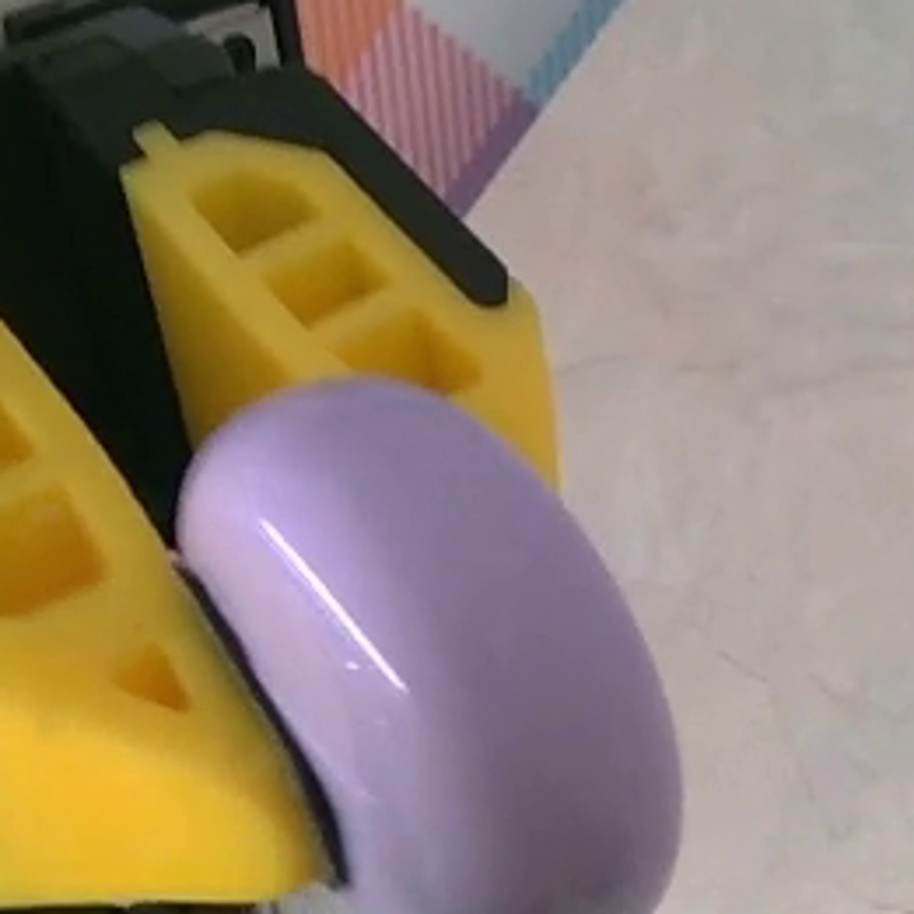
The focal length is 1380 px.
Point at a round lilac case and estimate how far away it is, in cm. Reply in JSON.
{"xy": [435, 632], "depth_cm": 9.1}
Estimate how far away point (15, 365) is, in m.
0.118
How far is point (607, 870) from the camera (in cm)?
9.4
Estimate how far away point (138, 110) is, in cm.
13.9
